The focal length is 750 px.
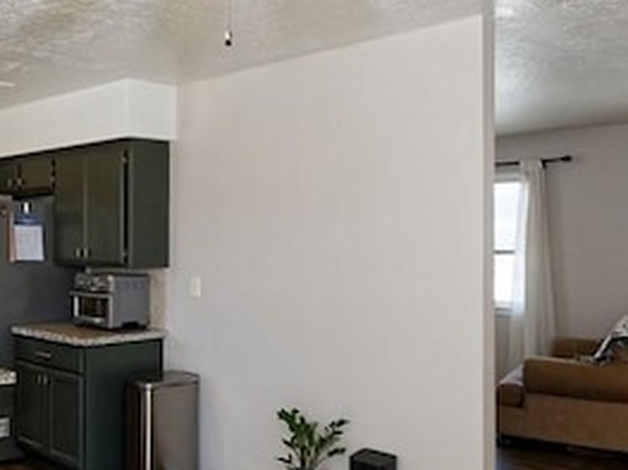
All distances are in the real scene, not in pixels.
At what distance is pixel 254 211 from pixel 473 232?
129 centimetres

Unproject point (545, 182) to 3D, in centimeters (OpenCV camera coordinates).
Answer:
(192, -45, 713)

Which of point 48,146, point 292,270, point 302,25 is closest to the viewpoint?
point 302,25

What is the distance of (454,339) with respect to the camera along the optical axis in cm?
352

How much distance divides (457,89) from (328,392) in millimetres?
1600

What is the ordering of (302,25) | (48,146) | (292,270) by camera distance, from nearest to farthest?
(302,25), (292,270), (48,146)

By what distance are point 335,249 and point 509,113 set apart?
2654 millimetres

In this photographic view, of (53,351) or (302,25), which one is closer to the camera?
(302,25)

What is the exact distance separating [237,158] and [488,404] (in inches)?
73.9

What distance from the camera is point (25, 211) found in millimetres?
4796

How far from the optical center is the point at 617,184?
6822mm

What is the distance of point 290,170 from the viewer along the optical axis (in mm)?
4107

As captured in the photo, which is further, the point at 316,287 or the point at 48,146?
the point at 48,146

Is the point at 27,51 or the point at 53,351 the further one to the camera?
the point at 53,351

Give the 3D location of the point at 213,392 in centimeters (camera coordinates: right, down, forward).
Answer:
(-61, 95, 447)

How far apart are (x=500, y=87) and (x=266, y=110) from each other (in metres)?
1.62

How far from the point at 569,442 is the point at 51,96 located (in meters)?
4.29

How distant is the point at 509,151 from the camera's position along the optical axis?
24.3 ft

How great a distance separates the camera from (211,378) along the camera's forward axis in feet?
14.7

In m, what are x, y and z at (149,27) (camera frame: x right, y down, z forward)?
(-0.75, -0.94, 3.34)

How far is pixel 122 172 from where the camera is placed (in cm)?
447

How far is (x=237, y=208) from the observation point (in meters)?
4.35

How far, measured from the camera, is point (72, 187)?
15.5 ft
